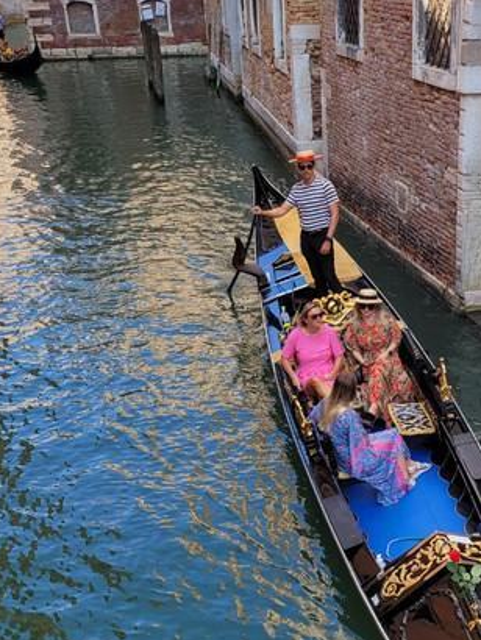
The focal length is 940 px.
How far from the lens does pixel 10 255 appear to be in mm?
11037

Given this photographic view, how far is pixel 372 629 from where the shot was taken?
183 inches

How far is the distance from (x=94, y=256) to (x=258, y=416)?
445cm

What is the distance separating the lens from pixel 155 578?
5229 mm

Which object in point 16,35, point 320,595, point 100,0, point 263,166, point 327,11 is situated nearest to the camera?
point 320,595

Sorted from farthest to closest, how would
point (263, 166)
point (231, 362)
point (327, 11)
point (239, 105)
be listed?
point (239, 105) → point (263, 166) → point (327, 11) → point (231, 362)

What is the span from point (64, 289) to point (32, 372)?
1.99m

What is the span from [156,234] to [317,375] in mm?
5928

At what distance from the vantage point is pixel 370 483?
16.2 ft

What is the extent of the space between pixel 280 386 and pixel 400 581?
2.41 meters

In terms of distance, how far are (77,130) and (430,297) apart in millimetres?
10909

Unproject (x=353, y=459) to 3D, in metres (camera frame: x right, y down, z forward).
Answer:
(0.60, 0.74, 4.92)

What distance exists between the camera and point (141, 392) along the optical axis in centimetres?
750

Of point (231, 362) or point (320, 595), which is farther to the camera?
point (231, 362)

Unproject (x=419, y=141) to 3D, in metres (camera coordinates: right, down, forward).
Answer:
(1.69, -1.67, 8.95)

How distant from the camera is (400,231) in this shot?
32.1 feet

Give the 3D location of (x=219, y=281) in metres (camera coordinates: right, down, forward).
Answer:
(-0.21, -0.38, 9.80)

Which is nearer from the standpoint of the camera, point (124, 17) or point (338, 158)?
point (338, 158)

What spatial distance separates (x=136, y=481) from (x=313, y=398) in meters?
1.34

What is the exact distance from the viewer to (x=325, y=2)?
1175 cm

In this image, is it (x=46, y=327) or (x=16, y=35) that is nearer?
(x=46, y=327)

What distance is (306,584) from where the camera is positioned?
16.5 feet

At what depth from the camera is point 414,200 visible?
30.3 ft
